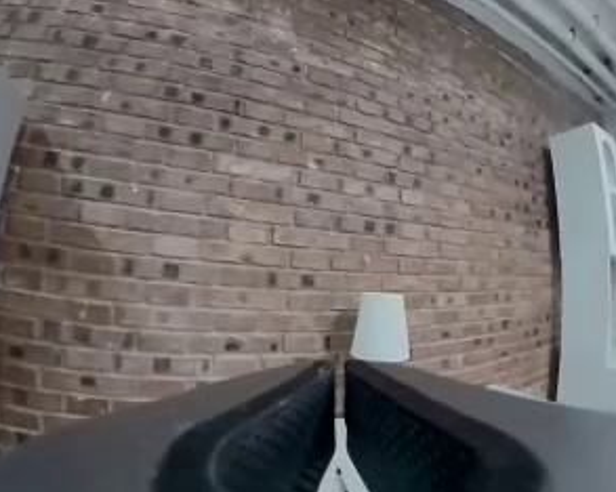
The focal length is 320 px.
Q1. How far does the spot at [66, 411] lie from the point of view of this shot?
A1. Roughly 667 millimetres.

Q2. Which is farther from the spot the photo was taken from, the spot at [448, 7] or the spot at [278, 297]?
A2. The spot at [448, 7].

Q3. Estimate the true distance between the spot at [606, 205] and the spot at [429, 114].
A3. Roughly 1000 millimetres.

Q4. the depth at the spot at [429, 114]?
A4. Roughly 1139 millimetres.

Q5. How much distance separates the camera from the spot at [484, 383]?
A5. Roughly 1159 millimetres.

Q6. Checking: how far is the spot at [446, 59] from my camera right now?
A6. Roughly 1212 millimetres.

